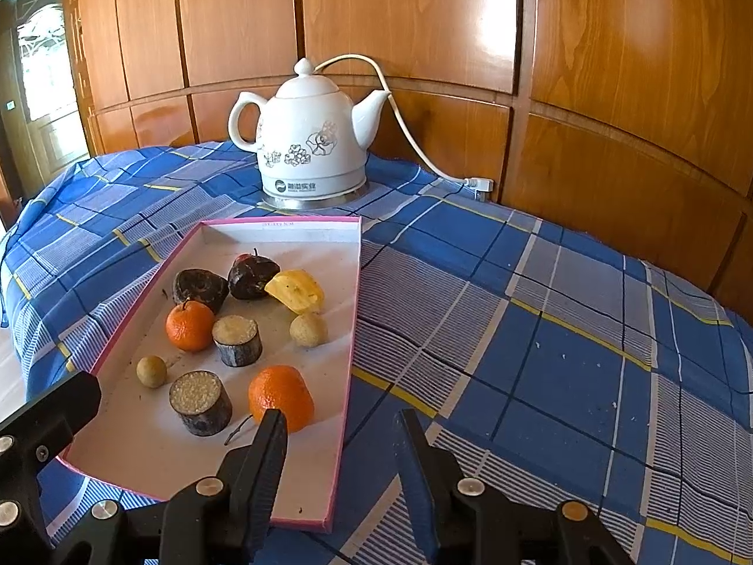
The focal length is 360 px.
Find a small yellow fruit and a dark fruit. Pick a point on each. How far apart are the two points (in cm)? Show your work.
Small yellow fruit: pixel (309, 329), depth: about 25.2 cm
Dark fruit: pixel (199, 285), depth: about 28.6 cm
Difference across the image: about 10.4 cm
Depth difference = 28.6 - 25.2 = 3.4 cm
Distance = sqrt(difference across the image^2 + depth difference^2) = sqrt(10.4^2 + 3.4^2) = 10.9 cm
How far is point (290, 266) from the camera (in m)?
0.344
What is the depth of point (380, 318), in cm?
28.9
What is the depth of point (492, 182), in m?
0.463
